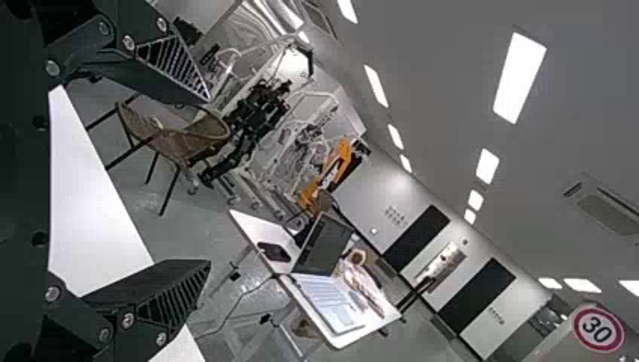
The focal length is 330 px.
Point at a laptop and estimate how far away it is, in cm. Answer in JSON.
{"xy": [324, 291], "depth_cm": 119.5}
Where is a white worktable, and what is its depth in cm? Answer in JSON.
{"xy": [98, 249], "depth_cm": 43.6}
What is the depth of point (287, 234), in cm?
147.5
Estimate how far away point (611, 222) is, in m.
3.435
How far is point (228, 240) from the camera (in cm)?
279.2
